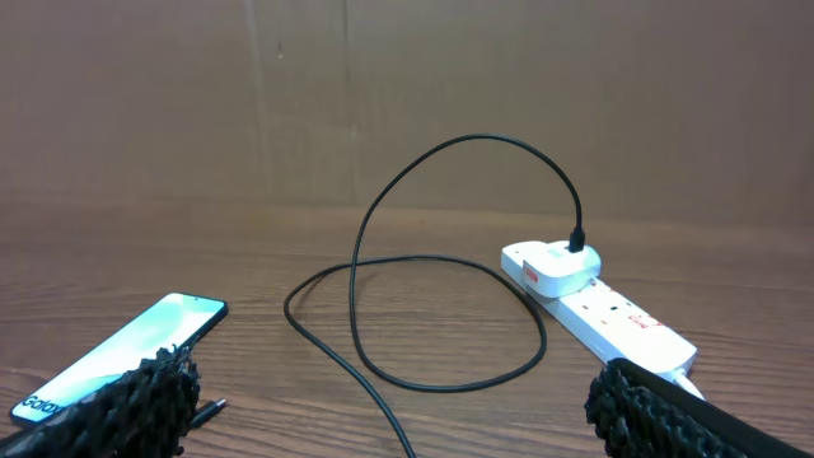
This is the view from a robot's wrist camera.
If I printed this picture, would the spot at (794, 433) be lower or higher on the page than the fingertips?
lower
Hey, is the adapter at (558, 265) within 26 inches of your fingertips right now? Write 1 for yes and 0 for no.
1
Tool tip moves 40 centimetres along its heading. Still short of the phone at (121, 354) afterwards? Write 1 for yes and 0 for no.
0
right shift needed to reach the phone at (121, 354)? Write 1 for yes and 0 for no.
0
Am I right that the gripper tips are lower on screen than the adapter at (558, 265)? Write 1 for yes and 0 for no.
1
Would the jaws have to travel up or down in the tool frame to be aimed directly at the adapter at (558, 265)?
down
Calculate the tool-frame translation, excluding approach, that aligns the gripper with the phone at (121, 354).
9.6 inches left; 6.8 inches down
